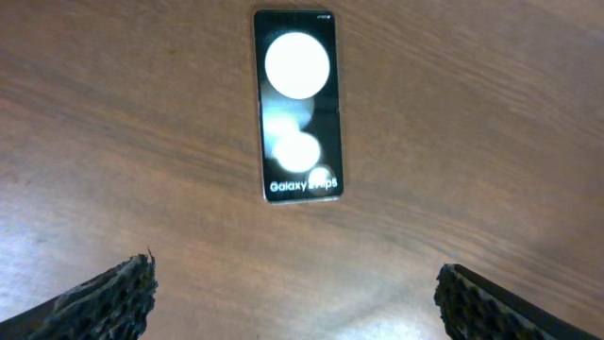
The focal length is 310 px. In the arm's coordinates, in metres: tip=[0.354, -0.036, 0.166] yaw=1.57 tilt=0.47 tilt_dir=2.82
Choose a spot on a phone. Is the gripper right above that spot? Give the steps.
Phone: pixel (294, 33)
Where the gripper would land: (270, 205)
Gap right in the image ≈ 0.020 m
Gap up in the image ≈ 0.151 m
Image right, in the arm's axes = (cos(yaw), sin(yaw)) = (cos(1.57), sin(1.57)) = (0.001, 1.000)
Image up, in the arm's axes = (-sin(yaw), cos(yaw)) = (-1.000, 0.001)
Move = gap right × image right + gap up × image up = 0.020 × (0.001, 1.000) + 0.151 × (-1.000, 0.001) = (-0.151, 0.020) m
Goal = tip + move = (0.354, -0.036) + (-0.151, 0.020) = (0.203, -0.016) m
Distance to move = √((-0.151)² + 0.020²) = 0.152 m
Lined up (within 0.02 m)? 0.152 ≥ 0.02, so no
